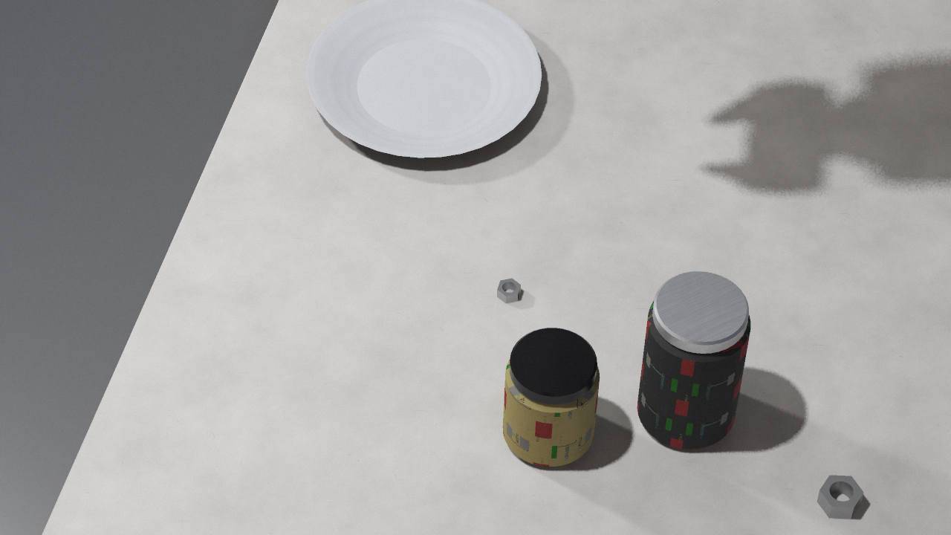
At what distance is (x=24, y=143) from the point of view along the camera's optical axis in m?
3.044

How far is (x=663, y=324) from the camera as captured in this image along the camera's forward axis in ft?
6.269

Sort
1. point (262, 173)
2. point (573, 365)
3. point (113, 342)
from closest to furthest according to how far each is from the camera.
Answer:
point (573, 365) < point (262, 173) < point (113, 342)

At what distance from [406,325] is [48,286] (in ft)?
3.032

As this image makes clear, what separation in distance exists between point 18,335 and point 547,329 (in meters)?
1.072

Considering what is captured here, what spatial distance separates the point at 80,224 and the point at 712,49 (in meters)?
0.979

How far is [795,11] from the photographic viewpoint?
236.2 cm

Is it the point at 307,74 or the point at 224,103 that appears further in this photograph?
the point at 224,103

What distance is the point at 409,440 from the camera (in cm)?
201.1

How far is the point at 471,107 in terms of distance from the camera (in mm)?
2261

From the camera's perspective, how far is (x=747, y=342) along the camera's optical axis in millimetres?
1933

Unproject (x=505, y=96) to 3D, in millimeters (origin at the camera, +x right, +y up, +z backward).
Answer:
(29, 165, -2264)

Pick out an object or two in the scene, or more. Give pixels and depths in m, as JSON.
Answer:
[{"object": "jar", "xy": [550, 397], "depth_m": 1.920}]

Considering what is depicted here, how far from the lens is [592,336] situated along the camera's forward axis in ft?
6.852

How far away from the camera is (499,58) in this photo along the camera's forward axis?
2.297m

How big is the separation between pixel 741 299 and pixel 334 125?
1.573 ft

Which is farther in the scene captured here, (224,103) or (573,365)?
(224,103)

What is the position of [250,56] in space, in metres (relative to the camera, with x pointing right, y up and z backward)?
(-0.302, 0.282, -3.155)
